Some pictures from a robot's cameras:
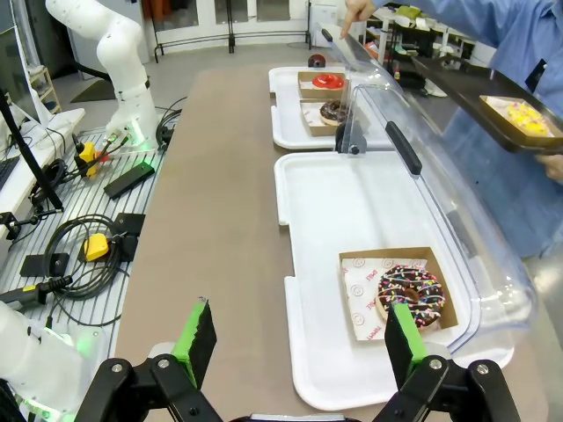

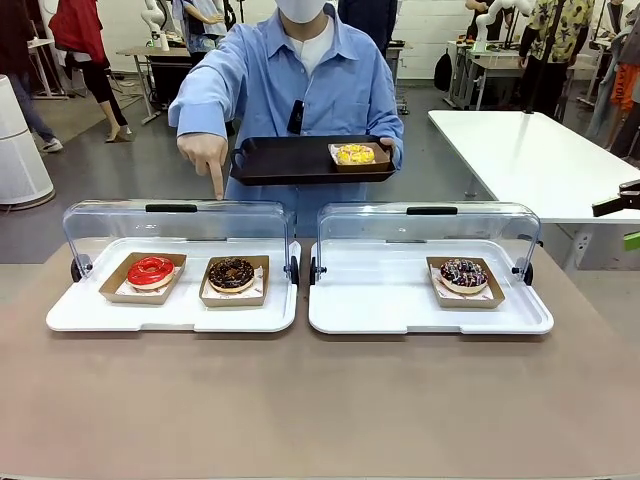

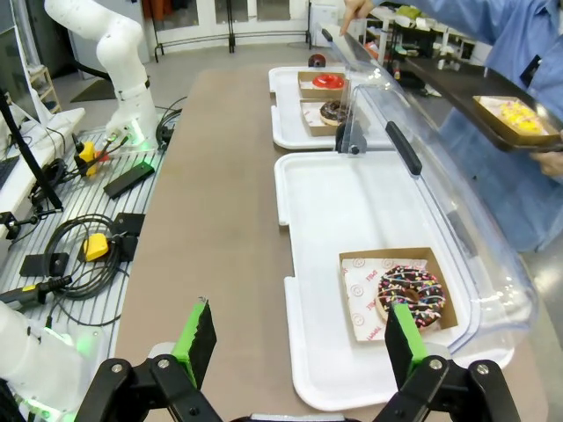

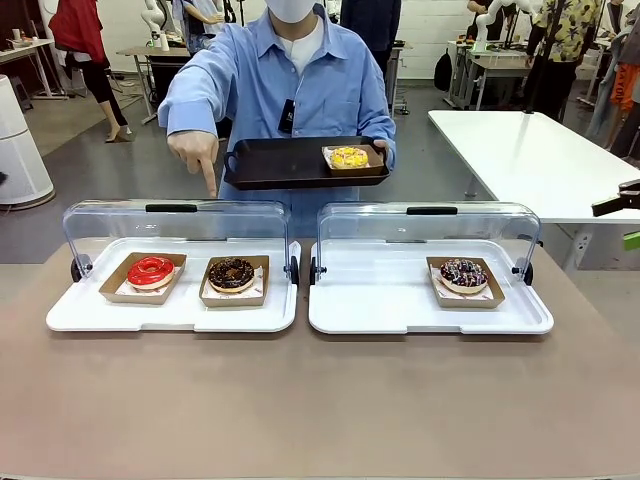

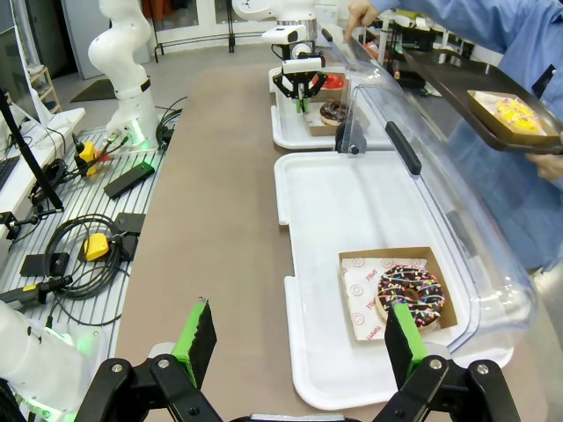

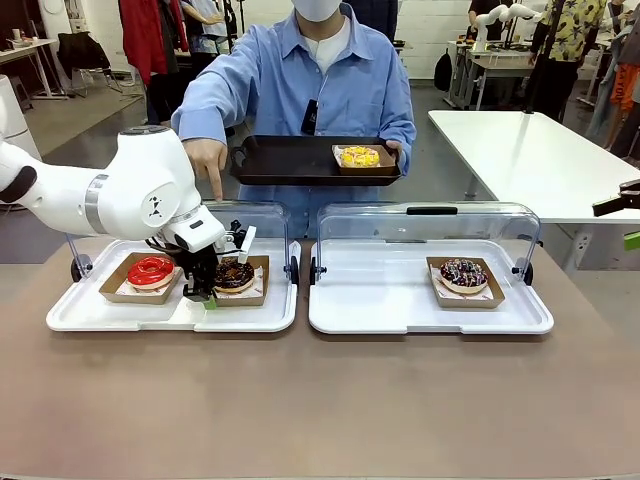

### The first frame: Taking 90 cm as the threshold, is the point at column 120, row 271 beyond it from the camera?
No.

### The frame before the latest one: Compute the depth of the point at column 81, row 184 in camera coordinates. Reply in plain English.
Somewhere near 84 cm.

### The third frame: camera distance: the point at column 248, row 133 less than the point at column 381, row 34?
Yes.

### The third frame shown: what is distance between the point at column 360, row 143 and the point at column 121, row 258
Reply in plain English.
It's about 56 cm.

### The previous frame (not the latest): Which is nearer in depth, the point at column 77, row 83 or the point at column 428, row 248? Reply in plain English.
The point at column 428, row 248, by the look of it.

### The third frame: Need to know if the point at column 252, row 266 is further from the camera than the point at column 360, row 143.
No.

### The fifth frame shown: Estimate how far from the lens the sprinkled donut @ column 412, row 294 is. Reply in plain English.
Its depth is about 38 cm.

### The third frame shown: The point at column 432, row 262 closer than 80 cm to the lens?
Yes.

